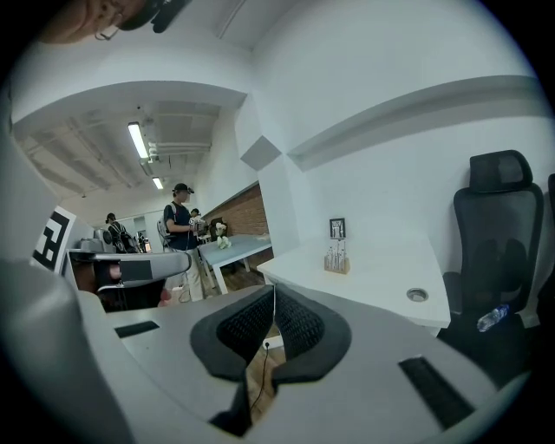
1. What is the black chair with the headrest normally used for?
It is normally used for sitting at a desk.
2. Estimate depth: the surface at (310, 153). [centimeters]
The depth is 95.4 centimeters.
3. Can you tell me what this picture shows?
A fisheye view past a dark two-fingered gripper shows a white-walled workspace with a white table, a black mesh office chair and a few people standing in the background.
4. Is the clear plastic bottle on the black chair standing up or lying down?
Lying down
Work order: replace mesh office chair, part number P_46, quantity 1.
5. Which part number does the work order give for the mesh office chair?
The work order gives part number P_46.
